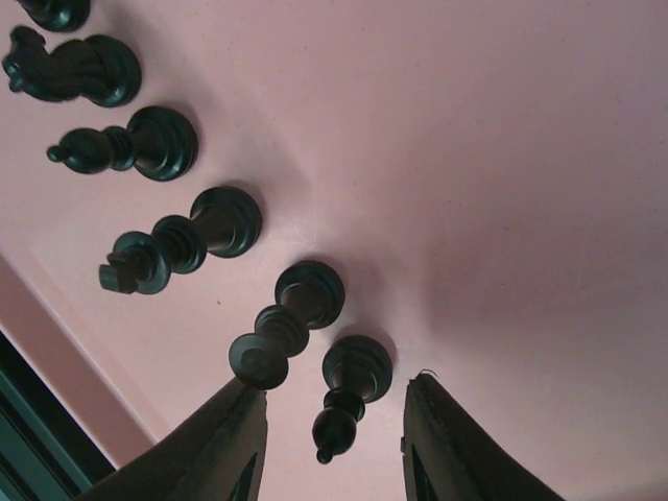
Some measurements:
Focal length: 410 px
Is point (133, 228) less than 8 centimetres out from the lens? No.
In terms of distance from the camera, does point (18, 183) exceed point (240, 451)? Yes.
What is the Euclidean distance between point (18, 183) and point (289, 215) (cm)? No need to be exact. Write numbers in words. Nine centimetres.
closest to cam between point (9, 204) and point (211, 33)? Point (211, 33).
